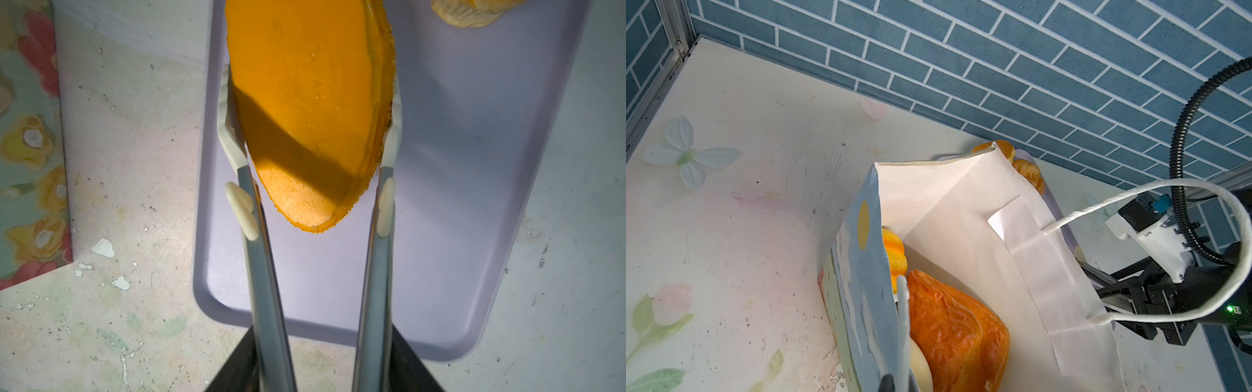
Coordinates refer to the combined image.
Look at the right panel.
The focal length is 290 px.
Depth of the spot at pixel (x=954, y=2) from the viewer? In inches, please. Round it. 19 in.
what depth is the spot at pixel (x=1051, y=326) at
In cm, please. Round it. 23 cm.
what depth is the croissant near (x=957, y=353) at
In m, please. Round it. 0.24 m.
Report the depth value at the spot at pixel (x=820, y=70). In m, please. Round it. 0.56 m.
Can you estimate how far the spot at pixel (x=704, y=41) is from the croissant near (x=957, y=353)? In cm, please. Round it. 61 cm.
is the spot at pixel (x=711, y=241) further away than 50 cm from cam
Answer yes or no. No.
